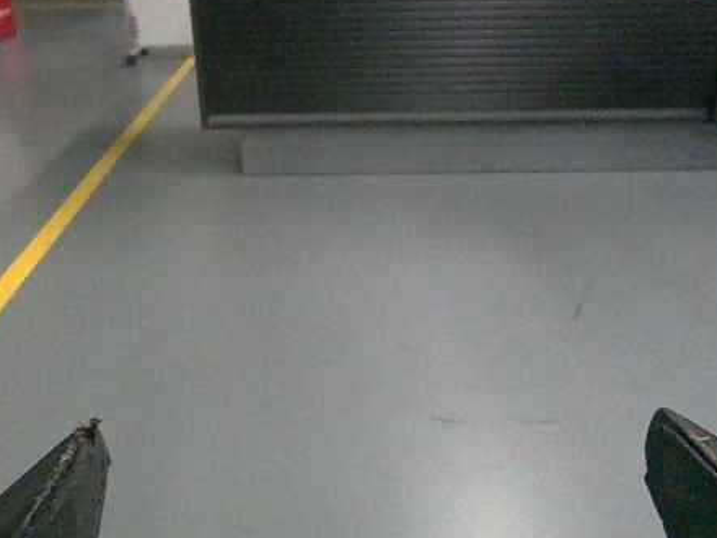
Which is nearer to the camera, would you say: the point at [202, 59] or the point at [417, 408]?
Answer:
point at [417, 408]
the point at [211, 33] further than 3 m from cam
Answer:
no
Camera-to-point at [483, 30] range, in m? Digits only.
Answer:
1.67
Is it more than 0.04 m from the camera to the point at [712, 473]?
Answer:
yes
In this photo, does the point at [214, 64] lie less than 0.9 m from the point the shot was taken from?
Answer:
no
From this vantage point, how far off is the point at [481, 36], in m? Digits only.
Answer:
1.68
